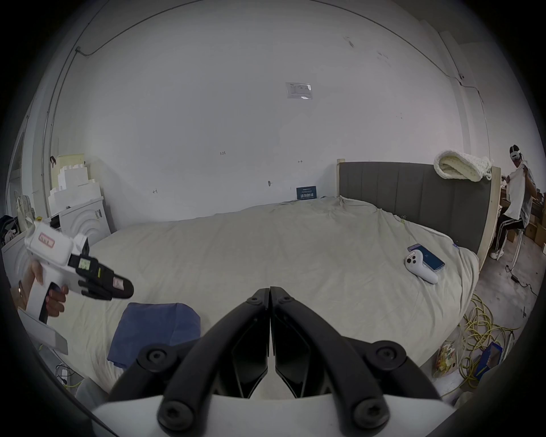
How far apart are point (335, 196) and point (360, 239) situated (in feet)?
2.940

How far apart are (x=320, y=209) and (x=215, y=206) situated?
811 mm

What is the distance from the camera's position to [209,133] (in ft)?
3.546

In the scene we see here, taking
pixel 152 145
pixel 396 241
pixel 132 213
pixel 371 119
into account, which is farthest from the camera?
pixel 371 119

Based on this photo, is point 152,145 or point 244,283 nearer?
point 244,283

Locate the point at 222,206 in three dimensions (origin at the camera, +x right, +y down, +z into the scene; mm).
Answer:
(-410, -97, 1258)

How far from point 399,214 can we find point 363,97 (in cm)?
130.6

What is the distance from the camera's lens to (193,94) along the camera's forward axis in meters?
0.949

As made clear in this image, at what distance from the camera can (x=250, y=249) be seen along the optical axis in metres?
0.606

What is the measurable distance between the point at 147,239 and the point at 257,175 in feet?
2.964

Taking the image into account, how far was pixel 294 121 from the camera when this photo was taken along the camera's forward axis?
115.3 centimetres

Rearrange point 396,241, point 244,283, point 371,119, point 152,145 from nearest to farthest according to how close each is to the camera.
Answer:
point 244,283 → point 396,241 → point 152,145 → point 371,119

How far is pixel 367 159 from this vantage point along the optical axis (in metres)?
1.339

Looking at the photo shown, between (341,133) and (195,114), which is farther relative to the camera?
(341,133)

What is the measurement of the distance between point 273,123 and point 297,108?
251 mm

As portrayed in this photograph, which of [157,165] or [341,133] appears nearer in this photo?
[157,165]

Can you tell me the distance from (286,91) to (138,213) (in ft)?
5.452

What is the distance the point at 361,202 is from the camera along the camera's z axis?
0.901 metres

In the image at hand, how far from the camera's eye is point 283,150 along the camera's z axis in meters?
1.214

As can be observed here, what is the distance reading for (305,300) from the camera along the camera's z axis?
34.8cm

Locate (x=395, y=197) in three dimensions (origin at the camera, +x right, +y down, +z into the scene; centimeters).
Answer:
(61.9, -11.0, 66.6)

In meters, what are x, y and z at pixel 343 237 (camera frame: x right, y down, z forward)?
(0.282, 0.074, 0.604)

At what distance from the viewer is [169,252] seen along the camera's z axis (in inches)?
23.92
